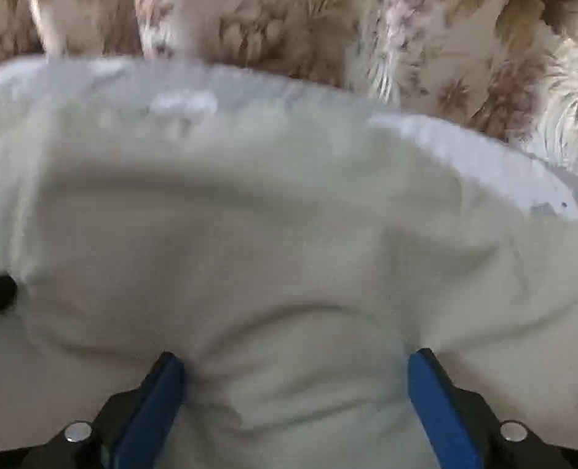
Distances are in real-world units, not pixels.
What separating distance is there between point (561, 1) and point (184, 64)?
0.38 metres

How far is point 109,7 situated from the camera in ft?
1.33

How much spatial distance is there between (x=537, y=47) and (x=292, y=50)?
27.4cm

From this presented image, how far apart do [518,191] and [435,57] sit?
14.9cm

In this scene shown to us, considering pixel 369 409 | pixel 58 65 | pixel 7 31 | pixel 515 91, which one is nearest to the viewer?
pixel 369 409

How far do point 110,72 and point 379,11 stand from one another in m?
0.28

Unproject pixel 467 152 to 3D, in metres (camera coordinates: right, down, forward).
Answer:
(0.129, -0.061, 0.251)

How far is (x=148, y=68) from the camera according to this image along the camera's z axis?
341mm

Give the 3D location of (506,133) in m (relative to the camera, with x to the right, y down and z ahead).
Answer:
(0.247, -0.119, 0.372)

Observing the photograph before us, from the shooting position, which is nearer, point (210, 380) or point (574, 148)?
point (210, 380)

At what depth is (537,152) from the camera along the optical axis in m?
0.35

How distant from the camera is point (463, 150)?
252 mm

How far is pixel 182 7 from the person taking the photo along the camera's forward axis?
30.9 cm

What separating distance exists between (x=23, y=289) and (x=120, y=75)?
11.12 inches

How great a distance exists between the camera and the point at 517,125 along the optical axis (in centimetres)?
35.7

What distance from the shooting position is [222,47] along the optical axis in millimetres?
352

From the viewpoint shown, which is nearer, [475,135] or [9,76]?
[475,135]

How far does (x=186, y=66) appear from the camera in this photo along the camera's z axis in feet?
1.11

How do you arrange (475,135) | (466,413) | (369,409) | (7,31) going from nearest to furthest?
(466,413) < (369,409) < (475,135) < (7,31)

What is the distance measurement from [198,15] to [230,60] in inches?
2.52

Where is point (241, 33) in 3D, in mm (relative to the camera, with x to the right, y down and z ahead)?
(-49, -209, 352)

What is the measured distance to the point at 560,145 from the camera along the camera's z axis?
0.31 metres

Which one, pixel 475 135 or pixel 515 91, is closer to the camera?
pixel 475 135
